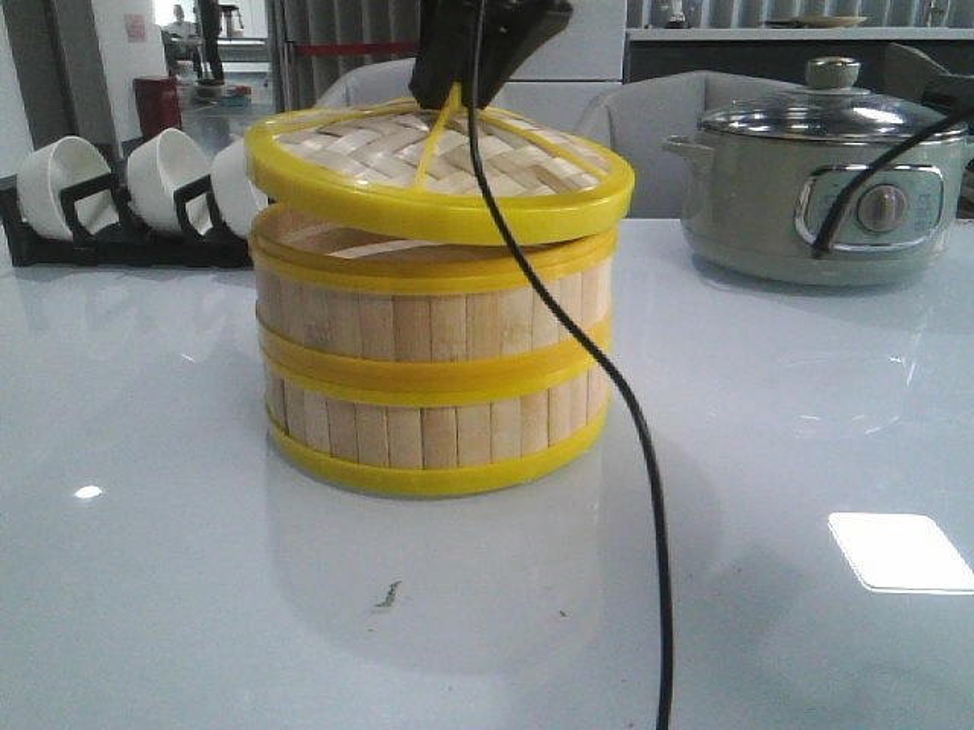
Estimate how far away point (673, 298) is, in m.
0.689
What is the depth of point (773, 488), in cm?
41.3
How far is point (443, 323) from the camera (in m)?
0.367
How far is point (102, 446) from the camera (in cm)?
45.6
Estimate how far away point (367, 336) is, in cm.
37.2
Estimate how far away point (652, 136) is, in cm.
108.9
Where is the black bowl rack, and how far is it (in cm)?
(101, 230), 84.6 cm
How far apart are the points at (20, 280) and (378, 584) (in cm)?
61.6
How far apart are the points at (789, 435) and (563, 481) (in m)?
0.153
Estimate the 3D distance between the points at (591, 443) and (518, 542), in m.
0.102
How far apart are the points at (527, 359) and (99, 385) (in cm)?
33.5
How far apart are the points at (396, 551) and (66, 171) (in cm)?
69.3
